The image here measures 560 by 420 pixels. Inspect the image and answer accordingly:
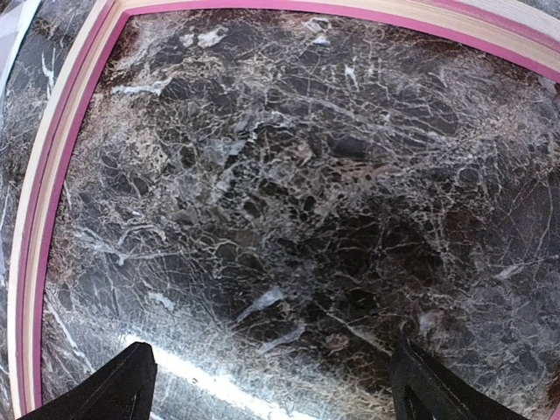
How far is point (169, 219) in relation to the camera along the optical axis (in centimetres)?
13.0

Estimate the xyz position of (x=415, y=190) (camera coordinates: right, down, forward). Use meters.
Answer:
(0.052, -0.007, 0.101)

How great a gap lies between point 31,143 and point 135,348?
0.194m

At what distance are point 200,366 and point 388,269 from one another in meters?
0.090

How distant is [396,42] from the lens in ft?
0.349

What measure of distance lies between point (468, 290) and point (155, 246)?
0.133 m

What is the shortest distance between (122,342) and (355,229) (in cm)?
12.9

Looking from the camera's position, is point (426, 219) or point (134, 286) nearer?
point (426, 219)

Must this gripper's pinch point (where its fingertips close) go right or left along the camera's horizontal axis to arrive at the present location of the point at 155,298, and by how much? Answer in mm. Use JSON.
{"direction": "left", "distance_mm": 55}

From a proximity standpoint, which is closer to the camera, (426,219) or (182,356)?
(426,219)

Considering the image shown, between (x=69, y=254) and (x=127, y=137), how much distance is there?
0.260ft

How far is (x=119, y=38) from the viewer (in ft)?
0.510

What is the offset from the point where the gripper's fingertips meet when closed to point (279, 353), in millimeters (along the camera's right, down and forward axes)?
(3, 5, 17)

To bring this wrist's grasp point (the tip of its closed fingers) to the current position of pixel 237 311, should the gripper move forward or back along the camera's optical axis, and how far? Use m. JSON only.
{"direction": "forward", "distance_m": 0.024}

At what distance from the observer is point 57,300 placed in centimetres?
15.3

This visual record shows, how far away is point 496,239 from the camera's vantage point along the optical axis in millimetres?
90

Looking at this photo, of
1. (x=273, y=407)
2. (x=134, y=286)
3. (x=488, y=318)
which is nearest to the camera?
(x=488, y=318)

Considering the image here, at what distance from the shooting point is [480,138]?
0.094 meters

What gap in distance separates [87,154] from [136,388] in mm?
132

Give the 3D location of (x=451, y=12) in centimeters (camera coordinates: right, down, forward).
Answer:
(7.3, -8.0, 8.8)

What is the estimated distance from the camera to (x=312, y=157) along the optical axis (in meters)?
0.113

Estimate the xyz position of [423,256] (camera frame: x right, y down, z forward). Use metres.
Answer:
(0.055, 0.017, 0.098)

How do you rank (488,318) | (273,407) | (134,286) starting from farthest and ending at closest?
(134,286)
(273,407)
(488,318)

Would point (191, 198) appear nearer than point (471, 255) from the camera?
No

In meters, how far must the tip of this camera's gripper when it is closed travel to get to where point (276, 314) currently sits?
0.022

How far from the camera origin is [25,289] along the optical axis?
0.148 m

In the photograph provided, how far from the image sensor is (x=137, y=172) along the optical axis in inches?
5.44
